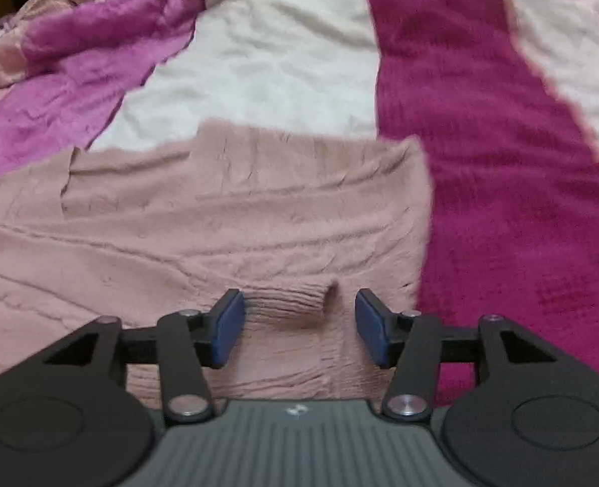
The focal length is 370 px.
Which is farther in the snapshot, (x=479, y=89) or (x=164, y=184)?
(x=479, y=89)

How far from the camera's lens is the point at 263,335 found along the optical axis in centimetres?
15.3

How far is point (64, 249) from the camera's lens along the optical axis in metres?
0.212

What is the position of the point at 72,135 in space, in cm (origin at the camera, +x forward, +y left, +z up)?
(36.1, 26.4, 11.9)

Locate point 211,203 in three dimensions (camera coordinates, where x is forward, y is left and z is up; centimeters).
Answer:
(23.5, 5.7, 2.5)

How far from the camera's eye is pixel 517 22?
343mm

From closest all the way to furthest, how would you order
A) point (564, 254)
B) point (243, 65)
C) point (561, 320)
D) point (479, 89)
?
point (561, 320), point (564, 254), point (479, 89), point (243, 65)

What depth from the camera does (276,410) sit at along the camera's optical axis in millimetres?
58

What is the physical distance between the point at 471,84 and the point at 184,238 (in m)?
0.291

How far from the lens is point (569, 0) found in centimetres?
35.1

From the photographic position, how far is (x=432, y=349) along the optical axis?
3.04 inches

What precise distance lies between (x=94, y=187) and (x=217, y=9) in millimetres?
398

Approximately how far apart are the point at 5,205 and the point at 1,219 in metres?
0.023

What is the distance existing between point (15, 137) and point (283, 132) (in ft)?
1.305

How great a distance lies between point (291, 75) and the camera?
0.353 metres

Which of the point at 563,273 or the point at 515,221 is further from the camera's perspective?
the point at 515,221

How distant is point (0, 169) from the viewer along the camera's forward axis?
0.340 meters

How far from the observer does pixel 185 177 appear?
26.1 cm

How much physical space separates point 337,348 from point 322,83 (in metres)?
0.282

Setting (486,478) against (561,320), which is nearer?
(486,478)

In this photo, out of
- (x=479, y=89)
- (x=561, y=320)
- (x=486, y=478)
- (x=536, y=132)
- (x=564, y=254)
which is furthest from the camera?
(x=479, y=89)

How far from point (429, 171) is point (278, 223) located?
0.109m

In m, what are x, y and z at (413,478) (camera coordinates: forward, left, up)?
(0.043, -0.016, -0.033)
